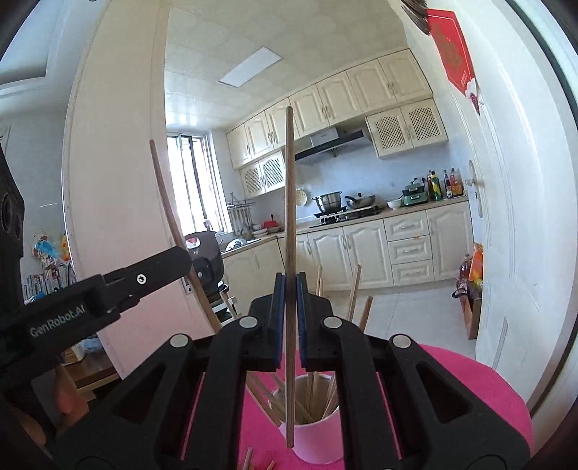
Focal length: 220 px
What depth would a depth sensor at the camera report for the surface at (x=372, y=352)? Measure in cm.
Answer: Approx. 6.4 cm
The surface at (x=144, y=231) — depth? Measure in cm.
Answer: Approx. 41.1 cm
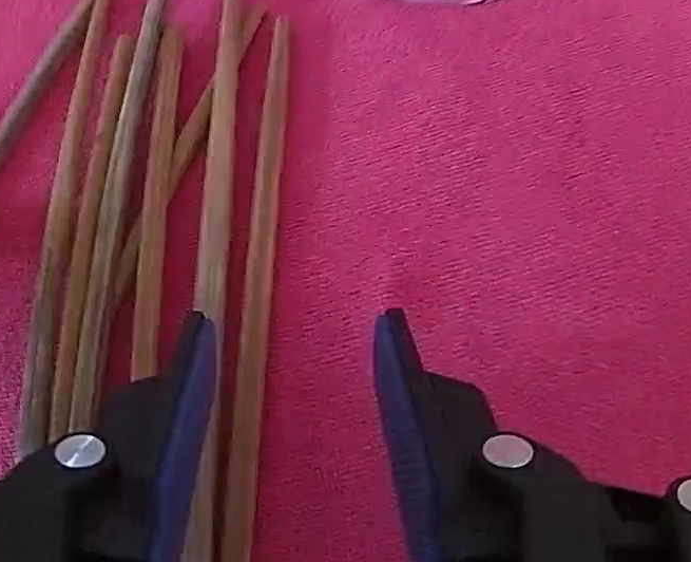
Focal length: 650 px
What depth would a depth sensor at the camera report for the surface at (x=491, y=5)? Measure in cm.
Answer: Approx. 17.2 cm
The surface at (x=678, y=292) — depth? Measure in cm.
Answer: Approx. 13.4 cm
